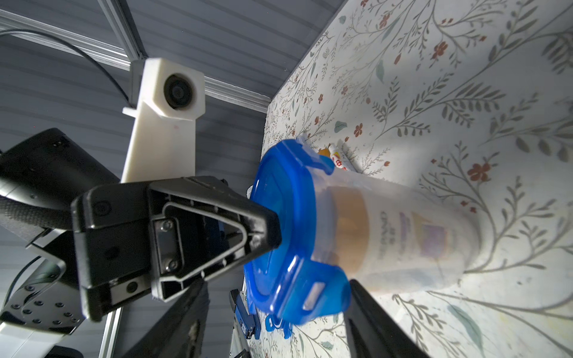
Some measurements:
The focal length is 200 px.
### What is the depth value of the surface at column 356, row 170, in centimetres? No need to be exact. Just the number.
26

### distance from camera to the surface at column 415, row 111, in centimetres? No need to be exact. Just the number.
20

### Pick the farther one: the surface at column 98, row 237 or the surface at column 220, row 149.
surface at column 220, row 149

